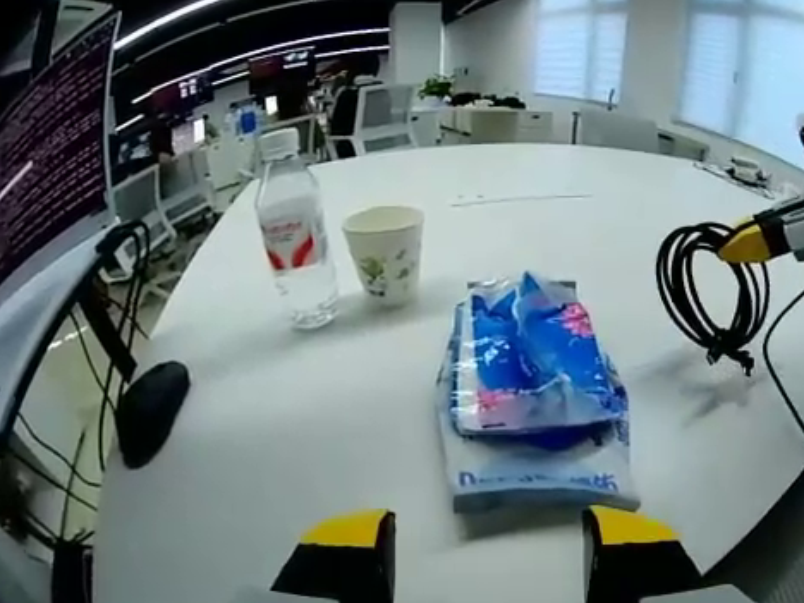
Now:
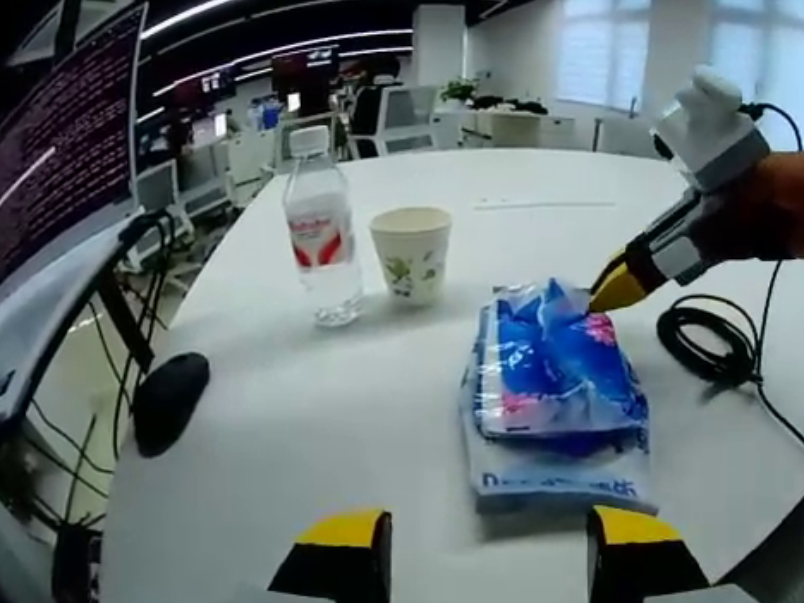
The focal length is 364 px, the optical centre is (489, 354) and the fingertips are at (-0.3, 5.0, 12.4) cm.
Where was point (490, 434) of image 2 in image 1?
[466, 431]
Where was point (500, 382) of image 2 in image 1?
[476, 378]
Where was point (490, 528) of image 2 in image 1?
[469, 527]
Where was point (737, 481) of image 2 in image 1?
[723, 470]
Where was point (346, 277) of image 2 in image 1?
[320, 279]
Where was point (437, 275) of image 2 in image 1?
[411, 274]
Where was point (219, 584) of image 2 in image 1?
[210, 590]
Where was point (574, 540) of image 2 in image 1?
[555, 537]
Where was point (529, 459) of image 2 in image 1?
[507, 456]
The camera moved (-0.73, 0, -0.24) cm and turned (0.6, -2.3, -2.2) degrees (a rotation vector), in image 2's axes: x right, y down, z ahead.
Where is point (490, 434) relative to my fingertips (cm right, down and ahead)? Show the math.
Match in image 1: (466, 431)
Lens distortion: too large to triangulate
Depth by eye ~ 20.7 cm
Right of the camera = (x - centre x) * depth / focal length = (490 - 489) * 20.7 / 364 = 0.1 cm
Down from the camera = (y - centre y) * depth / focal length = (434 - 354) * 20.7 / 364 = 4.5 cm
Offset = (right, down, depth) - fingertips = (0.1, 4.5, 20.7) - (-0.3, 5.0, 12.4) = (0.4, -0.5, 8.3) cm
Would closing now pinch that exact spot? no
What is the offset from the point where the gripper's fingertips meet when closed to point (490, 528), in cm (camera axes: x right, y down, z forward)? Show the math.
Match in image 1: (469, 527)
Lens distortion: too large to triangulate
Depth by eye ~ 18.2 cm
Right of the camera ~ 0.0 cm
Down from the camera ~ 9.4 cm
Offset = (right, down, depth) - fingertips = (0.0, 9.4, 18.2) - (-0.3, 5.0, 12.4) = (0.3, 4.4, 5.8) cm
Would closing now pinch that exact spot? no
